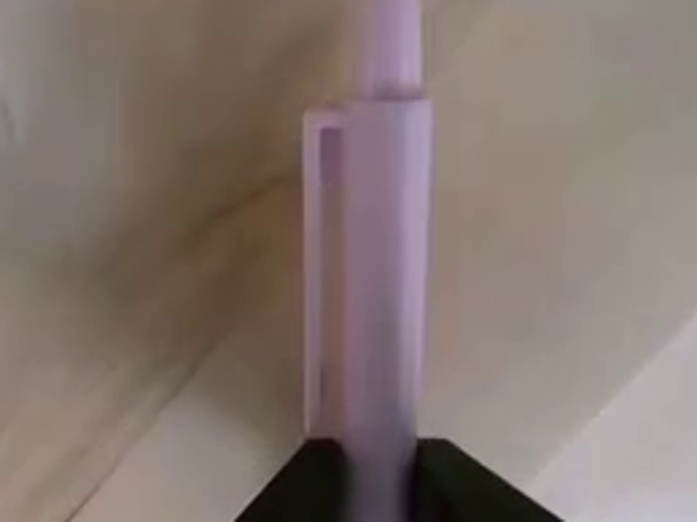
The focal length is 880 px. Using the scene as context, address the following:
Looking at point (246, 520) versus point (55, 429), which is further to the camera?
point (55, 429)

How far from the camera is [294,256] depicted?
0.355ft

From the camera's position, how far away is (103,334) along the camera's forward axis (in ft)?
0.349

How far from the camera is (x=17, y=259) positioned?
0.334 feet

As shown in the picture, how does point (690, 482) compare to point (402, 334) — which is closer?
point (402, 334)

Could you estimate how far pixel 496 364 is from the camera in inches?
4.67

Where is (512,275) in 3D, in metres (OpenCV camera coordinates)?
(0.021, 0.002, 0.115)

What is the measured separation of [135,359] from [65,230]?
0.060 ft

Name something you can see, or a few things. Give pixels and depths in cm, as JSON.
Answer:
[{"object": "pale pink-white pen", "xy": [370, 243], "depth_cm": 10.5}]

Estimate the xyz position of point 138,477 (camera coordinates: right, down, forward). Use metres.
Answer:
(-0.028, 0.029, 0.112)

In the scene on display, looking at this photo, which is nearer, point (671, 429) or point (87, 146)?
point (87, 146)

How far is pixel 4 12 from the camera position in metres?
0.094

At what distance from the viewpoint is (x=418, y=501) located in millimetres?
97

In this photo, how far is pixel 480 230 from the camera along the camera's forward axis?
11.3cm

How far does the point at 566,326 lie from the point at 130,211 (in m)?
0.059

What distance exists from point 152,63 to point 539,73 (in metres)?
0.046

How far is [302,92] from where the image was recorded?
0.338ft
